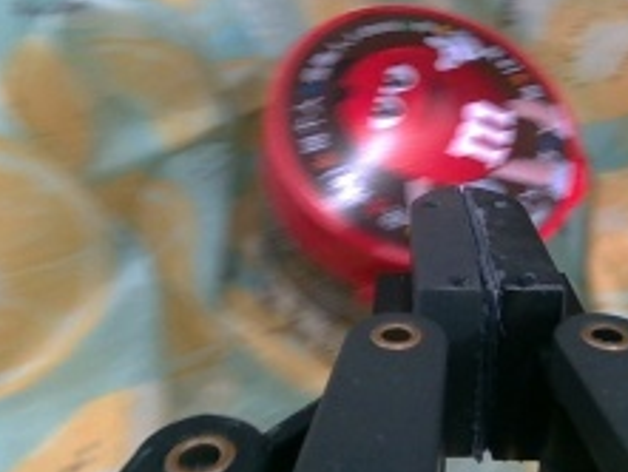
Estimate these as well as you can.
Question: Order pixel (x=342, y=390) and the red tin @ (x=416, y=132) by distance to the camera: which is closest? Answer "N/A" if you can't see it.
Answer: pixel (x=342, y=390)

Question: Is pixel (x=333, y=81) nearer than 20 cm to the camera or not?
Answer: yes

